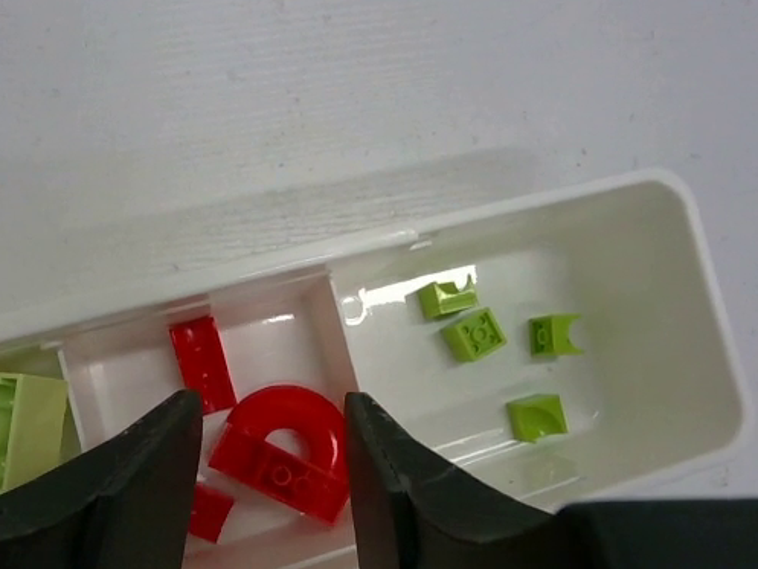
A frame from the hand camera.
**Sweeping your gaze down the frame from its upper edge, which would you notice first, the red arch brick located at <285, 450> or the flat red brick located at <202, 362>? Return JSON.**
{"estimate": "the flat red brick"}

**Scanning the photo from top to bottom, which of the red arch brick located at <285, 450> or the flat red brick located at <202, 362> would you reach last? Return JSON.**
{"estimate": "the red arch brick"}

